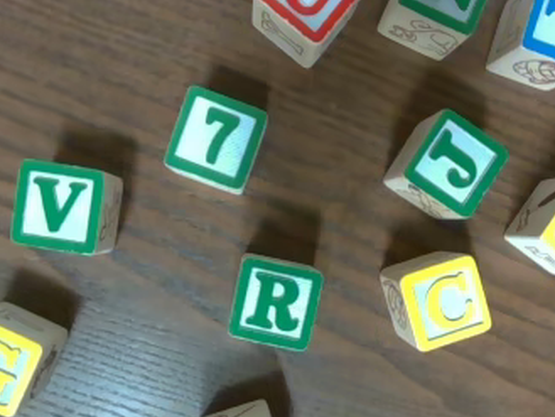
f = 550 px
1. After swapping the positions of the green picture cube @ (66, 216) and the yellow block @ (447, 313) in an editor, which side of the yellow block @ (447, 313) is the green picture cube @ (66, 216) on, left or right?
A. left
B. right
B
2. Would the yellow block @ (447, 313) have to shift left in the image to move horizontally toward the green-framed cube @ (216, 142)?
A. no
B. yes
B
3. If the green picture cube @ (66, 216) were pushed a little toward the right edge of the frame, would it get farther from the centre?
A. no
B. yes
A
4. A graduated filter darkens the photo progressively toward its bottom edge. Which of the green picture cube @ (66, 216) or the yellow block @ (447, 313) gets darkened more?
A. the green picture cube
B. the yellow block
B
